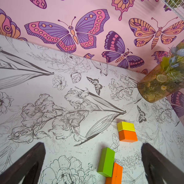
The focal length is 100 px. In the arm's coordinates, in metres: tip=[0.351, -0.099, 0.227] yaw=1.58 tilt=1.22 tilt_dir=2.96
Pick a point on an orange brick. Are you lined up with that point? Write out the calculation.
Orange brick: at (127, 136)
Where the gripper would land if lowered straight down: (52, 169)
Offset right in the image ≈ 0.228 m
Offset up in the image ≈ 0.094 m
Image right, in the arm's axes = (cos(yaw), sin(yaw)) = (cos(1.58), sin(1.58)) = (-0.009, 1.000)
Image up, in the arm's axes = (-sin(yaw), cos(yaw)) = (-1.000, -0.009)
Move = offset right · image right + offset up · image up = 0.228 · (-0.009, 1.000) + 0.094 · (-1.000, -0.009) = (-0.096, 0.227) m
Goal = tip + move = (0.351, -0.099) + (-0.096, 0.227) = (0.255, 0.128) m
Length of the move = √((-0.096)² + 0.227²) = 0.246 m
Lined up (within 0.02 m)? 0.246 ≥ 0.02, so no
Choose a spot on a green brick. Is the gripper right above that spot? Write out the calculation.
Green brick: at (106, 161)
Where the gripper would land if lowered straight down: (52, 169)
Offset right in the image ≈ 0.134 m
Offset up in the image ≈ 0.020 m
Image right, in the arm's axes = (cos(yaw), sin(yaw)) = (cos(1.58), sin(1.58)) = (-0.009, 1.000)
Image up, in the arm's axes = (-sin(yaw), cos(yaw)) = (-1.000, -0.009)
Move = offset right · image right + offset up · image up = 0.134 · (-0.009, 1.000) + 0.020 · (-1.000, -0.009) = (-0.021, 0.134) m
Goal = tip + move = (0.351, -0.099) + (-0.021, 0.134) = (0.330, 0.035) m
Length of the move = √((-0.021)² + 0.134²) = 0.136 m
Lined up (within 0.02 m)? 0.136 ≥ 0.02, so no
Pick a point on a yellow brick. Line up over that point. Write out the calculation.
Yellow brick: at (126, 126)
Where the gripper would land if lowered straight down: (52, 169)
Offset right in the image ≈ 0.228 m
Offset up in the image ≈ 0.127 m
Image right, in the arm's axes = (cos(yaw), sin(yaw)) = (cos(1.58), sin(1.58)) = (-0.009, 1.000)
Image up, in the arm's axes = (-sin(yaw), cos(yaw)) = (-1.000, -0.009)
Move = offset right · image right + offset up · image up = 0.228 · (-0.009, 1.000) + 0.127 · (-1.000, -0.009) = (-0.129, 0.227) m
Goal = tip + move = (0.351, -0.099) + (-0.129, 0.227) = (0.222, 0.128) m
Length of the move = √((-0.129)² + 0.227²) = 0.261 m
Lined up before the move (within 0.02 m)? 0.261 ≥ 0.02, so no
